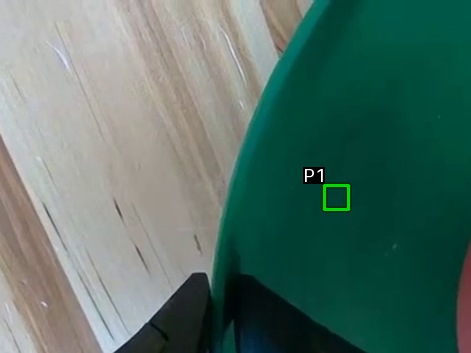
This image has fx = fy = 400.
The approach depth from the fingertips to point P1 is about 1.7cm.
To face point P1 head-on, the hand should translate 3.3cm to the right and 2.3cm up.
